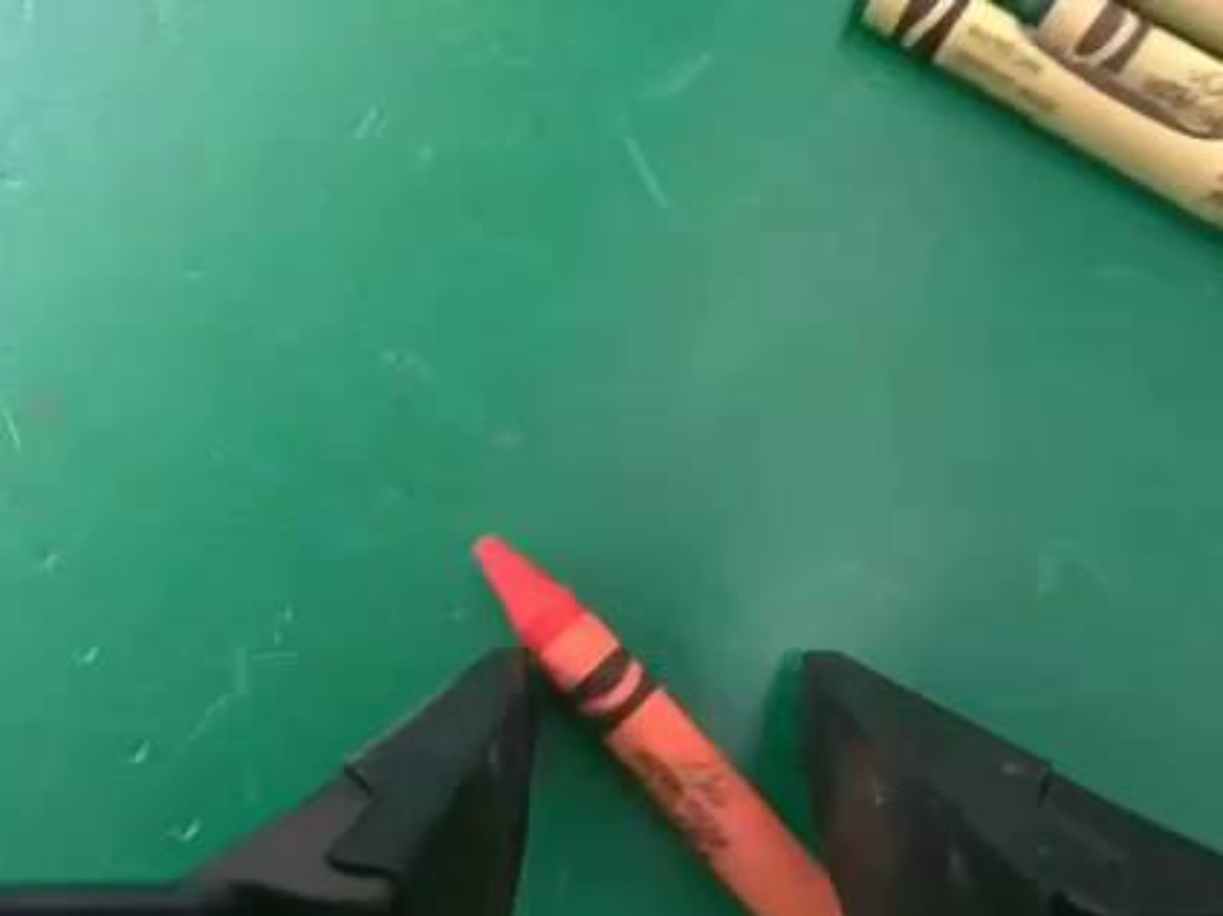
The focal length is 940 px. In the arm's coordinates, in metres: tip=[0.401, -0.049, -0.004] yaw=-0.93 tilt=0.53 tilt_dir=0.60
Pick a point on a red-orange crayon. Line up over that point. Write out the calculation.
Red-orange crayon: at (646, 758)
Where the gripper would land: (670, 692)
Gap right in the image ≈ -0.004 m
Gap up in the image ≈ -0.007 m
Image right, in the arm's axes = (cos(yaw), sin(yaw)) = (cos(-0.93), sin(-0.93)) = (0.598, -0.802)
Image up, in the arm's axes = (-sin(yaw), cos(yaw)) = (0.802, 0.598)
Move = gap right × image right + gap up × image up = -0.004 × (0.598, -0.802) + (-0.007) × (0.802, 0.598) = (-0.008, -0.001) m
New position = tip + move = (0.401, -0.049) + (-0.008, -0.001) = (0.393, -0.050) m
Length of the move = √((-0.008)² + (-0.001)²) = 0.008 m
Already lined up (within 0.02 m)? 0.008 < 0.02, so yes
